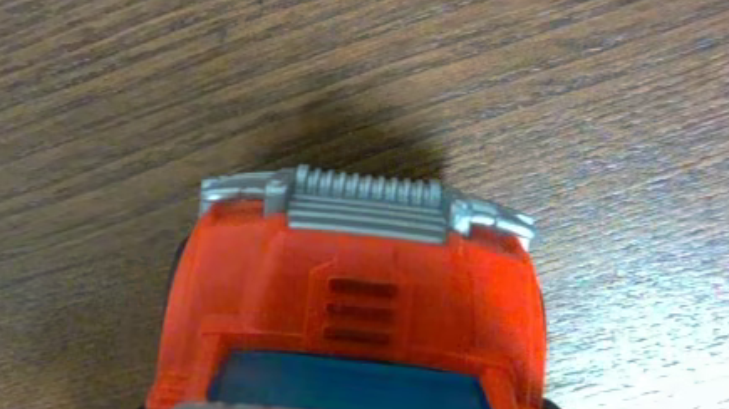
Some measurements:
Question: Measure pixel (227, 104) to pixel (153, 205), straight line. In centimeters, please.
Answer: 2.6 centimeters.

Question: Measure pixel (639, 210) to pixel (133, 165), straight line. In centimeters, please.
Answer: 10.5 centimeters.

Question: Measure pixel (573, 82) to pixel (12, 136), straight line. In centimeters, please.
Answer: 11.5 centimeters.

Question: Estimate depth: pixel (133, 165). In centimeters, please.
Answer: 11.1 centimeters.

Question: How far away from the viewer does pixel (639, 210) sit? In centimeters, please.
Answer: 11.4 centimeters.

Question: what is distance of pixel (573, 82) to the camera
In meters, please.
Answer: 0.110 meters.

